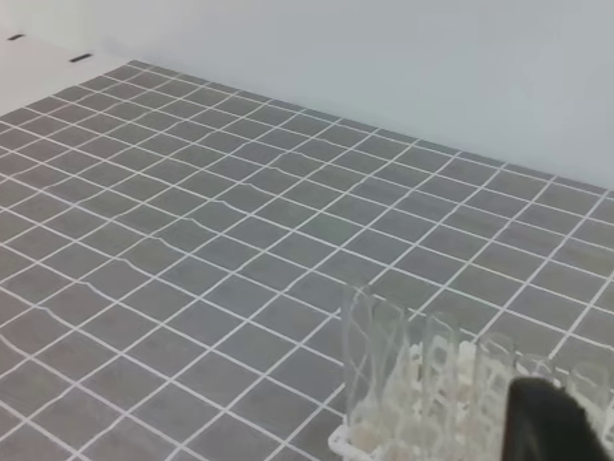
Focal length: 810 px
I want to know how far point (15, 51) is from the camera. (Unit: millimeters) A rough figure will do. Tell me briefly. Somewhere near 1049 millimetres.
Along the optical axis, what's the offset from point (469, 362) to point (376, 21), in millimeters? A rough figure will do. Tell me briefly. Point (376, 21) is farther by 349 millimetres.
Looking at this photo, is point (92, 61) farther from the camera than point (61, 114)? Yes.
How long would a straight line from point (92, 61) to point (469, 362) be, in millimeters? A rough figure will do. Tell me briefly. About 737 millimetres apart.
